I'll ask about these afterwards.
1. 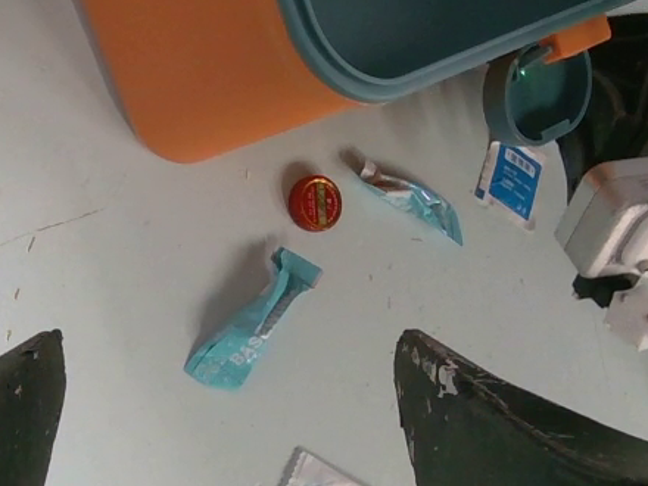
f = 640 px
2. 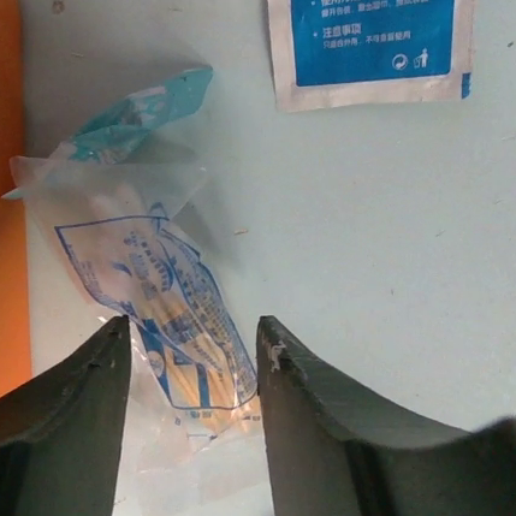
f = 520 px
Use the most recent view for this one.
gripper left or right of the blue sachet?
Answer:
Left
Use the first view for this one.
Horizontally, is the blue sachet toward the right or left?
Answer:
Left
